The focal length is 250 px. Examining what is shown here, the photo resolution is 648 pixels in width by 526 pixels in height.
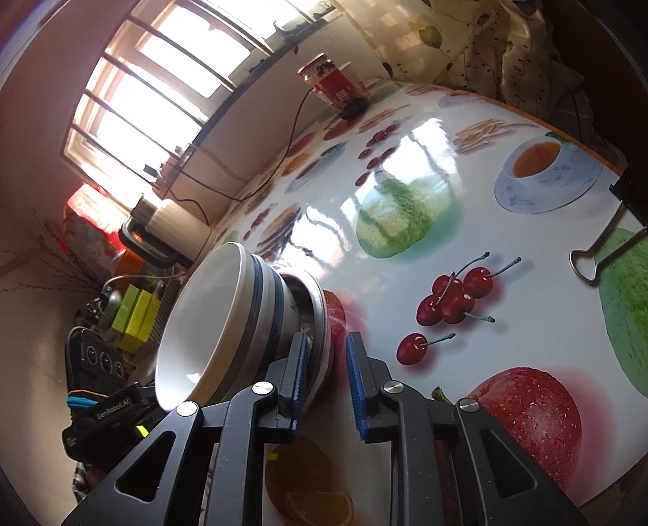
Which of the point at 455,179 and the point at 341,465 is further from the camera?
the point at 455,179

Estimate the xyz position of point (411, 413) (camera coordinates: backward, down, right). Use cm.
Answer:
(-6.3, 4.2, 2.7)

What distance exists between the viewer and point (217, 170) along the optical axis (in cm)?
65.6

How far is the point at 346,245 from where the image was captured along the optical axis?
21.3cm

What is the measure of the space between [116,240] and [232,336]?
84.4 centimetres

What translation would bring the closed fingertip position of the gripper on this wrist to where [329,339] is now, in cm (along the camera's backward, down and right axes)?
(-0.1, -0.2, 0.2)

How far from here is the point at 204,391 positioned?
91mm

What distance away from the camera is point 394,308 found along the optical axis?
148 millimetres

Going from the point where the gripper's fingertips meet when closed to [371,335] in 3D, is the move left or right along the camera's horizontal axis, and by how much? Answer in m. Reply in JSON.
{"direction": "right", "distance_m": 0.029}

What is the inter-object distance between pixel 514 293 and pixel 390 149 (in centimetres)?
20.9

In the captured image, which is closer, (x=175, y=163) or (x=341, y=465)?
(x=341, y=465)

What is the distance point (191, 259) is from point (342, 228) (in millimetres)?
497

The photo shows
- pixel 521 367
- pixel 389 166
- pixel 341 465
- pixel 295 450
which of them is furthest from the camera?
pixel 389 166

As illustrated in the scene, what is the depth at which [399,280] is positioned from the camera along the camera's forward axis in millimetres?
156

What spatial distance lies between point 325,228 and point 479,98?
23.2 centimetres

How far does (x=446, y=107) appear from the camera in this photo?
0.210 metres

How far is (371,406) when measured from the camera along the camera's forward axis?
73mm

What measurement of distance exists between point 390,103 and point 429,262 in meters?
0.322

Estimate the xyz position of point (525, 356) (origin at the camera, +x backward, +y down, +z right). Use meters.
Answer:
(-0.081, 0.037, 0.091)

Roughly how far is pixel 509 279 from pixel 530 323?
27 millimetres

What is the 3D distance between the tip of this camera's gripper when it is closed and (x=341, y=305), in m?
0.056

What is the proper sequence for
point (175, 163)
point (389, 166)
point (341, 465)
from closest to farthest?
point (341, 465), point (389, 166), point (175, 163)

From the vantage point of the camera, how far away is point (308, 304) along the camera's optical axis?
0.485 ft

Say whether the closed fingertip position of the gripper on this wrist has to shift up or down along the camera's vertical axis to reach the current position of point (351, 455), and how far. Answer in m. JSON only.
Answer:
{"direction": "down", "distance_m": 0.065}

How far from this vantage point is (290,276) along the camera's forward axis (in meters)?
0.167

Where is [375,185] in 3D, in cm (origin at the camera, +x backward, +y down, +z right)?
(-22.8, -8.7, 5.1)
